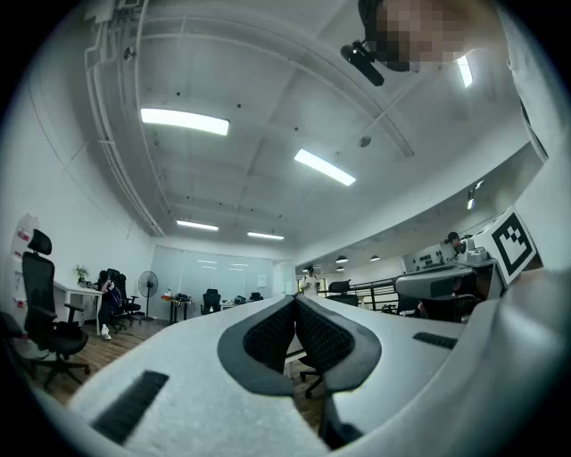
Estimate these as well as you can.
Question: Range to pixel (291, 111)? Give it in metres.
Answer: 1.86

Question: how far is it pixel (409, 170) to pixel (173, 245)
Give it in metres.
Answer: 7.13

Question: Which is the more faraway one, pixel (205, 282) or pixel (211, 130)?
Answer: pixel (205, 282)

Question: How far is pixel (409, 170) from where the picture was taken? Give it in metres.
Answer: 2.26

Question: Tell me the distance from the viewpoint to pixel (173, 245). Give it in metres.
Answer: 3.85

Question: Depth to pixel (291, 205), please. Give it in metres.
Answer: 4.53

